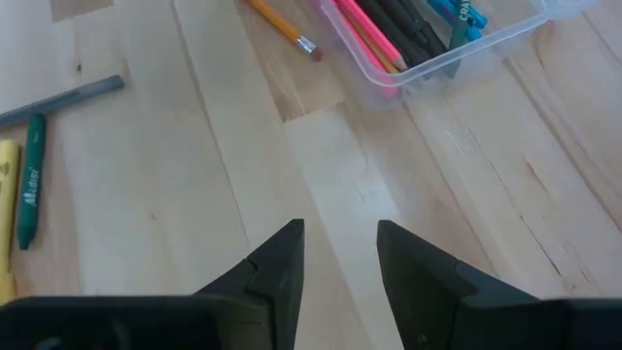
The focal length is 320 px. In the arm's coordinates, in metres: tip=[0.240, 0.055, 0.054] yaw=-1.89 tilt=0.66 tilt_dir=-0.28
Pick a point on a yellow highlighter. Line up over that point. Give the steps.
Yellow highlighter: at (10, 146)
Where the gripper would land: (335, 249)
Offset right in the picture ≈ -0.205 m
Offset up in the picture ≈ 0.062 m
Picture right, in the arm's axes = (cos(yaw), sin(yaw)) = (cos(-1.89), sin(-1.89)) = (-0.314, -0.949)
Picture up, in the arm's axes = (-sin(yaw), cos(yaw)) = (0.949, -0.314)
Move = offset right × picture right + offset up × picture up = -0.205 × (-0.314, -0.949) + 0.062 × (0.949, -0.314) = (0.123, 0.175) m
Goal = tip + move = (0.240, 0.055) + (0.123, 0.175) = (0.363, 0.230) m
Length of the move = √(0.123² + 0.175²) = 0.214 m
Lined up before the move (within 0.02 m)? 0.214 ≥ 0.02, so no
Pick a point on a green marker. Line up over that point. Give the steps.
Green marker: at (35, 142)
Where the gripper would land: (335, 249)
Offset right in the picture ≈ -0.191 m
Offset up in the picture ≈ 0.065 m
Picture right, in the arm's axes = (cos(yaw), sin(yaw)) = (cos(-1.89), sin(-1.89)) = (-0.314, -0.949)
Picture up, in the arm's axes = (-sin(yaw), cos(yaw)) = (0.949, -0.314)
Move = offset right × picture right + offset up × picture up = -0.191 × (-0.314, -0.949) + 0.065 × (0.949, -0.314) = (0.122, 0.161) m
Goal = tip + move = (0.240, 0.055) + (0.122, 0.161) = (0.362, 0.216) m
Length of the move = √(0.122² + 0.161²) = 0.202 m
Lined up before the move (within 0.02 m)? 0.202 ≥ 0.02, so no
